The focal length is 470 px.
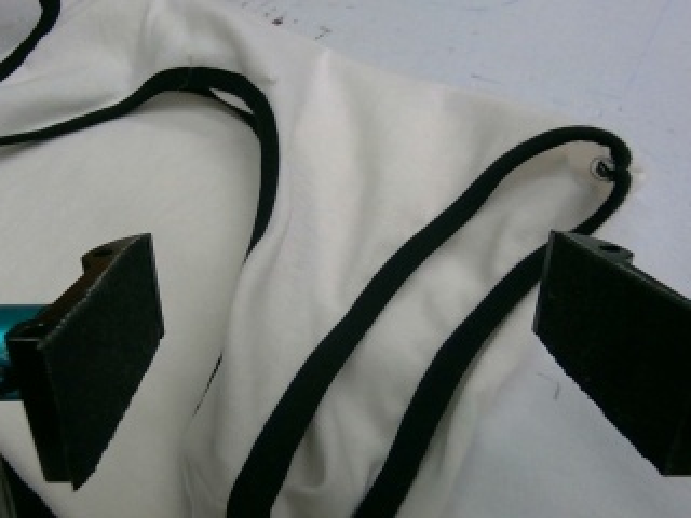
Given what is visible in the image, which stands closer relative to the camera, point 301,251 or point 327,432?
point 327,432

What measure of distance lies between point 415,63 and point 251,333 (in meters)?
0.173

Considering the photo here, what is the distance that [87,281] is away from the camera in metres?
0.077

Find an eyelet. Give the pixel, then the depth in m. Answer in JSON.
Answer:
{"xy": [607, 165], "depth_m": 0.170}

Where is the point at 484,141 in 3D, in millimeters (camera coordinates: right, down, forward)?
(58, -50, 205)

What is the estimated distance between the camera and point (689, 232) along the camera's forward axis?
177mm

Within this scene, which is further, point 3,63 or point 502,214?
point 3,63

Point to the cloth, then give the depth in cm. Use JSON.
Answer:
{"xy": [320, 216], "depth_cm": 18.5}

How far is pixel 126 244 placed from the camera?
0.090 meters

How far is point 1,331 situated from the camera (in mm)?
72

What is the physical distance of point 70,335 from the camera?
0.067 m

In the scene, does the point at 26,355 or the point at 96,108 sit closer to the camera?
the point at 26,355

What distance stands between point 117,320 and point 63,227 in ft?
0.414

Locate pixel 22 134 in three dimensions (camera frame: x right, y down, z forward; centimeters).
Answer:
(-15.5, -6.0, 21.0)

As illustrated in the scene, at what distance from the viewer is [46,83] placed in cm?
23.5

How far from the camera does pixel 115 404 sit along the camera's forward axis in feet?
0.264

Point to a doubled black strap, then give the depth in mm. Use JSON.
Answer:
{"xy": [452, 365], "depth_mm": 139}

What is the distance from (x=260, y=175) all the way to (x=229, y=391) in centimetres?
9.8

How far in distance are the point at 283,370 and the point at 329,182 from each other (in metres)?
0.085

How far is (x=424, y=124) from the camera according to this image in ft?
0.714
